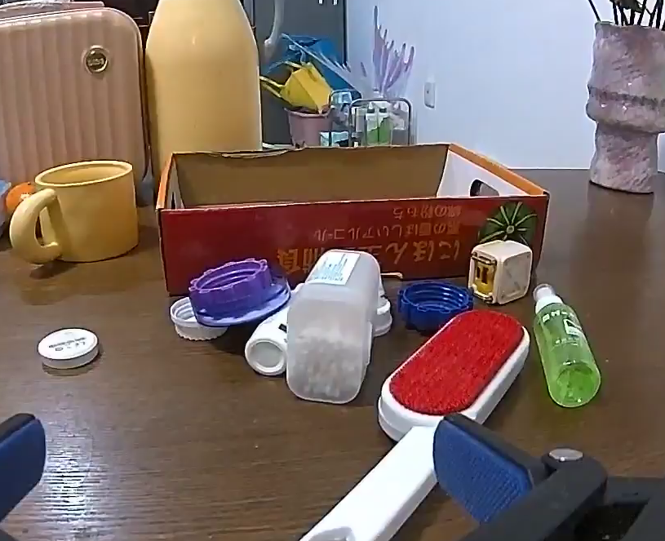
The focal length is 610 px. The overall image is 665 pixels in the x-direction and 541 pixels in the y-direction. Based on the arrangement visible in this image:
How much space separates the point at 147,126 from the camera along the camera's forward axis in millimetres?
694

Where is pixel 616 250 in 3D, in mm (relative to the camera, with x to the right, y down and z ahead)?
(300, -20, 592)

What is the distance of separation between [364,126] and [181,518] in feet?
6.836

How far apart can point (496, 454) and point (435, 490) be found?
0.572ft

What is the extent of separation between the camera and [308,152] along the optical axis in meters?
0.673

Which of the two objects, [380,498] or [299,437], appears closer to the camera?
[380,498]

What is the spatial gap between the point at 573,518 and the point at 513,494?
0.025m

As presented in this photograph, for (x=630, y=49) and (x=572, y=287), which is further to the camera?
(x=630, y=49)

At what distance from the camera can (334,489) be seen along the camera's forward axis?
27.6cm

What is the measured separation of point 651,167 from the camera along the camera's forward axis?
2.656 feet

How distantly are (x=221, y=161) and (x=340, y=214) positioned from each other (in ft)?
0.788

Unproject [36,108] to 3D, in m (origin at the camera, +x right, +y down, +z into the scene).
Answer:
(-0.330, -0.186, 0.614)

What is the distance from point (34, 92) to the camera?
60.7 cm

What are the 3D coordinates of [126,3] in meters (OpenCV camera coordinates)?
(-1.585, -2.142, 4.331)

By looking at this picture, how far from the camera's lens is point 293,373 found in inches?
13.30

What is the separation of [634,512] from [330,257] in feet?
0.991

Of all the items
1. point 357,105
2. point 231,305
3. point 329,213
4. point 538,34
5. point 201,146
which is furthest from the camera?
point 357,105

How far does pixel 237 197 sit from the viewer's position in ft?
2.210

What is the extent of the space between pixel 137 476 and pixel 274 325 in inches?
5.08

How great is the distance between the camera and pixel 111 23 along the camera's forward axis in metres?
0.604

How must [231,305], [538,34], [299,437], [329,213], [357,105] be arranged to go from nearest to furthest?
[299,437] < [231,305] < [329,213] < [538,34] < [357,105]

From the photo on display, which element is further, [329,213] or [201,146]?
[201,146]

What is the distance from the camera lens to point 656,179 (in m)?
0.906
